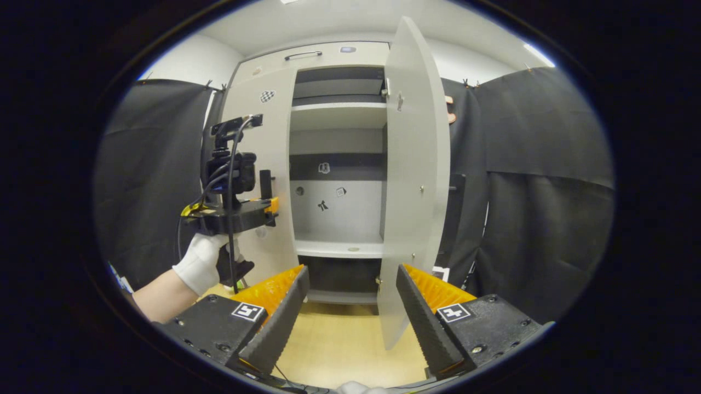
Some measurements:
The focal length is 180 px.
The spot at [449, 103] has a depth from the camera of 31.7 in.
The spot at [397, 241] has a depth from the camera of 12.5 in.
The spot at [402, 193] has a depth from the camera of 11.5 in.
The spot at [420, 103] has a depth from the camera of 6.9 in.
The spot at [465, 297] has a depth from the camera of 3.0 in.
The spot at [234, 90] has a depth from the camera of 13.5 in.
